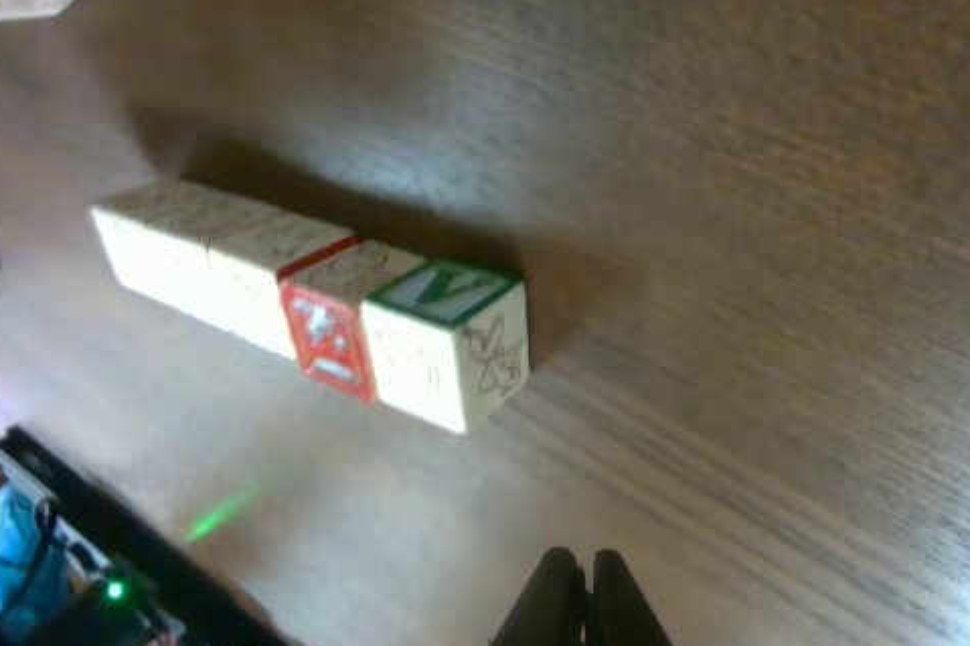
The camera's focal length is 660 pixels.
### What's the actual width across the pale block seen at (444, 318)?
3.9 cm.

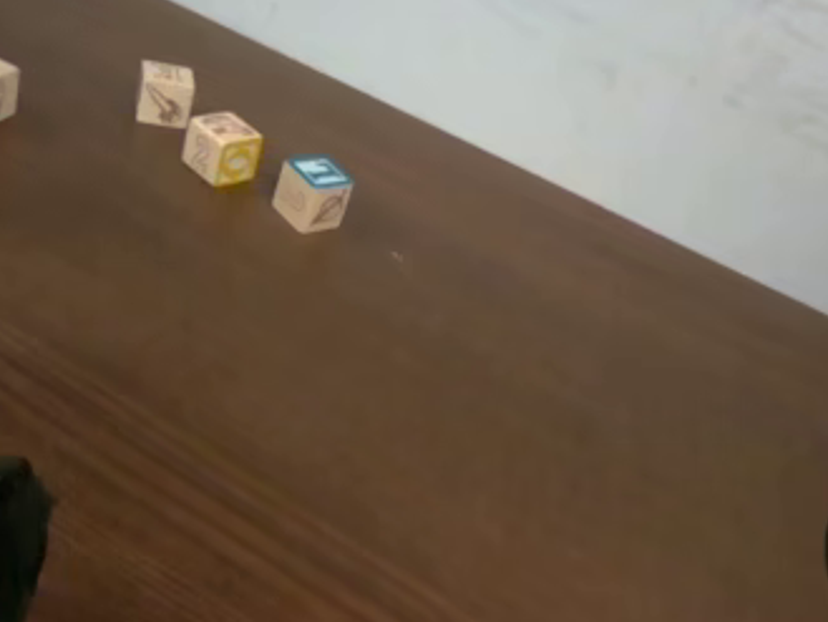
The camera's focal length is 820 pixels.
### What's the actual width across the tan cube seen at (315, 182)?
3.9 cm.

